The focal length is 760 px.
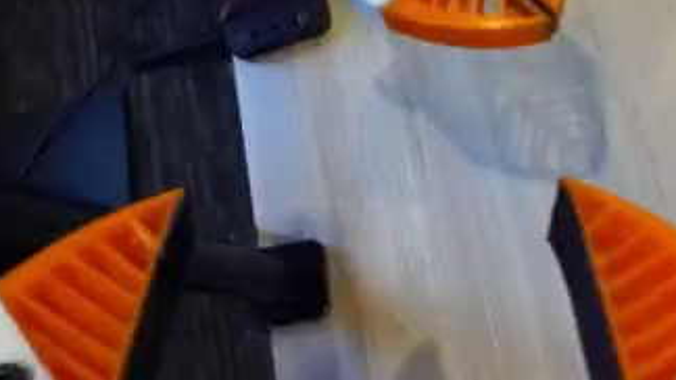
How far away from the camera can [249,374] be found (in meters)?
1.409

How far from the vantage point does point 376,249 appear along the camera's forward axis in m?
0.436

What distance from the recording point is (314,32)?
476 millimetres

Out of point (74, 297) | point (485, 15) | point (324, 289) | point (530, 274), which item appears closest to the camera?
point (74, 297)

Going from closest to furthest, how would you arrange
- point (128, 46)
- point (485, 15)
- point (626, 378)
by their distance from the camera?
point (626, 378)
point (485, 15)
point (128, 46)

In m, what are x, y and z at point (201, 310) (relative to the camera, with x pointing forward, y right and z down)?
(1.477, -0.261, 0.230)

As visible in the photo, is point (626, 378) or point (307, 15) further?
point (307, 15)

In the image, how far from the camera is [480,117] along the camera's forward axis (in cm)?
43.0

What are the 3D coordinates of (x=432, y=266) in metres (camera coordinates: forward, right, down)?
(0.422, 0.053, 0.042)

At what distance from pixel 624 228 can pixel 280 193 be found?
1.067ft

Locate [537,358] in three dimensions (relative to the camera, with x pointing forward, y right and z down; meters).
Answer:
(0.391, 0.102, 0.086)

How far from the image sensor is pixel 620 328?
0.435 feet

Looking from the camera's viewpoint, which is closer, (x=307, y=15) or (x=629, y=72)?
(x=629, y=72)

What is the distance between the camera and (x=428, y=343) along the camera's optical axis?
0.413m

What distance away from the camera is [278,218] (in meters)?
0.464

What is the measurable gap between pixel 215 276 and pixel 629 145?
0.223 metres

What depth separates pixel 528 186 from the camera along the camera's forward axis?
41.2 cm

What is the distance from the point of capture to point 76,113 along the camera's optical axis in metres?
1.753

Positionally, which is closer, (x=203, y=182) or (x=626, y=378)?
(x=626, y=378)

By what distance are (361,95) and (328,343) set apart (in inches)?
5.84

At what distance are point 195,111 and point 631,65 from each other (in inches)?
51.70

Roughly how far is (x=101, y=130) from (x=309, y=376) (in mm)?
1394
